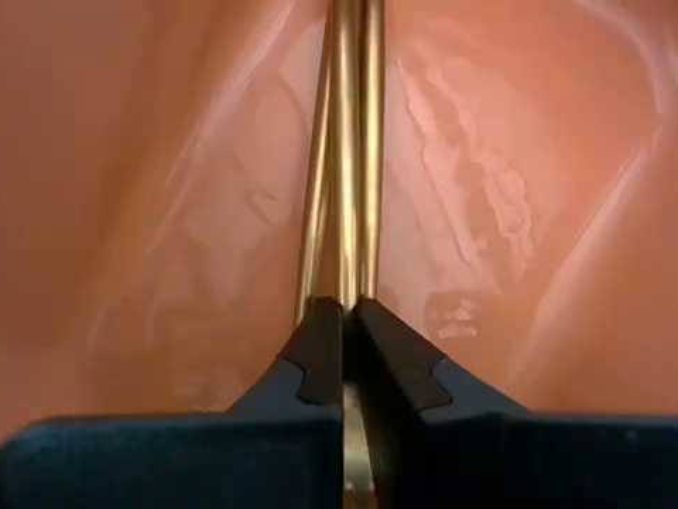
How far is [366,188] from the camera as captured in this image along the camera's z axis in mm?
120

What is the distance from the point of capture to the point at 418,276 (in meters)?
0.127

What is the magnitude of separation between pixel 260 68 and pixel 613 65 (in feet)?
0.326

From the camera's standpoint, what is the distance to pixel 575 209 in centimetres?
13.6

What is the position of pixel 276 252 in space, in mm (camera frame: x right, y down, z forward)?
(-17, -1, 120)

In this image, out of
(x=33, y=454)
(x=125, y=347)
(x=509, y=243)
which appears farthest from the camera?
(x=509, y=243)

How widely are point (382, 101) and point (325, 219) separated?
0.035 m

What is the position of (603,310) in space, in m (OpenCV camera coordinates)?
(0.070, 0.015, 0.127)

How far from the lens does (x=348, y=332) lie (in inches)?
3.78

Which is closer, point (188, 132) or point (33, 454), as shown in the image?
point (33, 454)

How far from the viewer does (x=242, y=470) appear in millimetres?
35

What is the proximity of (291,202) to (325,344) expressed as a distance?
0.052 meters

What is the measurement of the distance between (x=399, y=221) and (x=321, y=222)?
0.022 m

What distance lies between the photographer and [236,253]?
119 millimetres

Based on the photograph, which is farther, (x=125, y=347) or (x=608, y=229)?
(x=608, y=229)

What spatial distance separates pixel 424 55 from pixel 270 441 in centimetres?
12.7

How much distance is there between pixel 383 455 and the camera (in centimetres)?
7.9

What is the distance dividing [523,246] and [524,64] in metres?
0.054

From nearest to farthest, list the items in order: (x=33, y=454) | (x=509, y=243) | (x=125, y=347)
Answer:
(x=33, y=454)
(x=125, y=347)
(x=509, y=243)

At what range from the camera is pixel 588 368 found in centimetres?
12.3

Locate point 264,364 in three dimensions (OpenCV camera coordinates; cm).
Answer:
(-1.9, 2.8, 11.7)

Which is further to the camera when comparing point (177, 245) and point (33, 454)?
point (177, 245)

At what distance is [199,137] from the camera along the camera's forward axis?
12.0 cm
